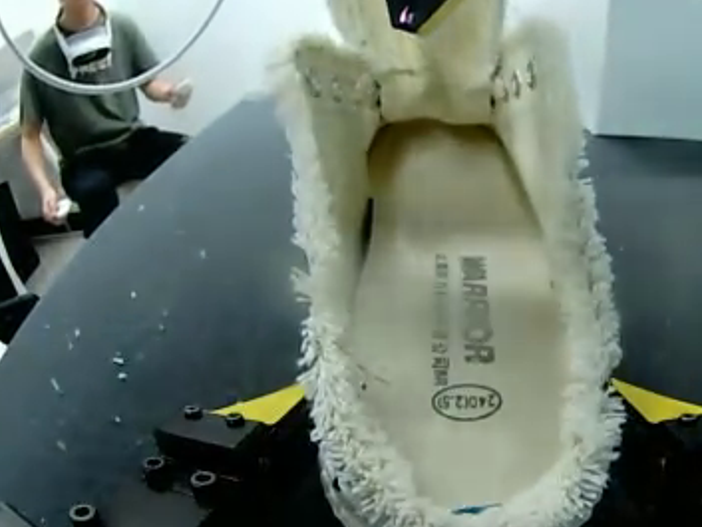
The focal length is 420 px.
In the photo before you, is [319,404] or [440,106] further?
[440,106]

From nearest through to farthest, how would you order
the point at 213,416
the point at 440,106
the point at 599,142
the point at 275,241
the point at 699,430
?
the point at 699,430 → the point at 213,416 → the point at 440,106 → the point at 275,241 → the point at 599,142

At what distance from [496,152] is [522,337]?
9.4cm

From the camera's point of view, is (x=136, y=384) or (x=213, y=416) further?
(x=136, y=384)

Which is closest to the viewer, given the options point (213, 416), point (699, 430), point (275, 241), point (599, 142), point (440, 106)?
point (699, 430)

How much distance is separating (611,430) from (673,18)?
1.134 ft

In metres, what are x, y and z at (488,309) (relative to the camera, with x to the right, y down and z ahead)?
(0.042, 0.015, 0.125)

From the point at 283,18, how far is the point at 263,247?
4.787ft

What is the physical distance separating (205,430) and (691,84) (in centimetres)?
40.8

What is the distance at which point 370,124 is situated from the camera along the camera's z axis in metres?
0.172

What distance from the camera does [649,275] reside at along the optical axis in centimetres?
15.2

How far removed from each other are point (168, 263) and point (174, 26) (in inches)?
63.81

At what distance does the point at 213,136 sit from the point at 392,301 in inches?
12.90

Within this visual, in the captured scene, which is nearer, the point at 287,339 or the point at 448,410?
the point at 448,410

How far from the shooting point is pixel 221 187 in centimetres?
28.1

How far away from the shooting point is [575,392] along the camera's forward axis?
0.072 metres

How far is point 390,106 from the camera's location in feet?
0.593

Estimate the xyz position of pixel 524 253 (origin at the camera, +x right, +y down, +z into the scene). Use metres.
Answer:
(0.062, -0.003, 0.141)

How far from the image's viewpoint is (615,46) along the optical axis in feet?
0.814

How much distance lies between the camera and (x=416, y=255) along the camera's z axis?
14.7cm

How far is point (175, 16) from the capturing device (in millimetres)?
1358

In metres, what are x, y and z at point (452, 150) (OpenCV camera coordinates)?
(0.044, -0.051, 0.178)

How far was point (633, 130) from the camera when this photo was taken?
0.288 m
